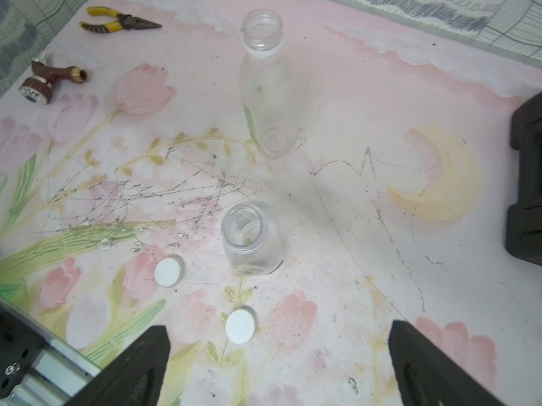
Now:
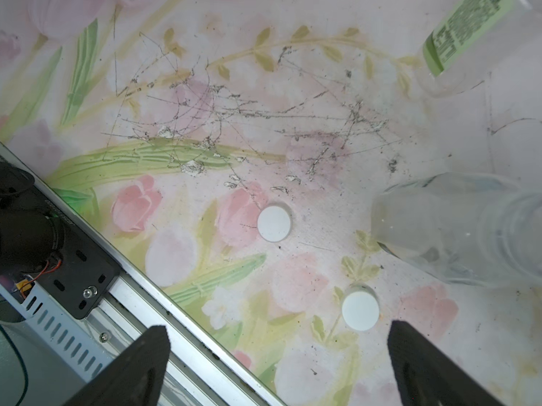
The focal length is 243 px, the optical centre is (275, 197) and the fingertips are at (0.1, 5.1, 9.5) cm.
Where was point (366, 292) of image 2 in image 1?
[242, 310]
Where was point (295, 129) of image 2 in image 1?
[181, 199]
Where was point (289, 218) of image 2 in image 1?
[179, 265]
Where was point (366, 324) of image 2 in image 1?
[246, 338]
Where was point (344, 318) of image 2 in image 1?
[228, 337]
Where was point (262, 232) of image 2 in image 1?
[158, 281]
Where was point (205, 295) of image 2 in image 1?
[117, 347]
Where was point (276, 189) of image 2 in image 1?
[170, 246]
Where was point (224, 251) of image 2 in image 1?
[131, 304]
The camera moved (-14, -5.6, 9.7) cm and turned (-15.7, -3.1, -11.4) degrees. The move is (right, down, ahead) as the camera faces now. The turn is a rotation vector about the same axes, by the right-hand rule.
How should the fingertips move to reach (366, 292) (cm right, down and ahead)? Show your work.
Match in image 1: (242, 310)
Lens distortion: small
With the camera's turn undone = (242, 310) rotated by (15.7, 3.1, 11.4) degrees = (244, 230)
Shift in x = 244 − 366 = -122 px
Pixels from centre = 244 − 275 = -31 px
Depth = (focal length × move right − pixels from centre × move ahead) ÷ shift = (243 × (-14) − (-31) × 9.7) ÷ (-122) = (-3402 − (-300.7)) ÷ (-122) = -3101.3 ÷ (-122) = 25.4 cm
Right of the camera ≈ 9.5 cm
Down from the camera ≈ 9.2 cm
Offset = (right, down, depth) − fingertips = (9.5, 9.2, 25.4) − (0.1, 5.1, 9.5) = (9.4, 4.1, 15.9) cm
Between the fingers? no
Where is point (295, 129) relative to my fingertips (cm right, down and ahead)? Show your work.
Match in image 1: (181, 199)
Lens distortion: small
With the camera's turn undone = (181, 199) rotated by (15.7, 3.1, 11.4) degrees = (200, 114)
Shift in x = 200 − 295 = -95 px
Pixels from centre = 200 − 275 = -75 px
Depth = (focal length × move right − pixels from centre × move ahead) ÷ shift = (243 × (-14) − (-75) × 9.7) ÷ (-95) = (-3402 − (-727.5)) ÷ (-95) = -2674.5 ÷ (-95) = 28.2 cm
Right of the camera ≈ 2.3 cm
Down from the camera ≈ -7.4 cm
Offset = (right, down, depth) − fingertips = (2.3, -7.4, 28.2) − (0.1, 5.1, 9.5) = (2.2, -12.5, 18.7) cm
Between the fingers? no
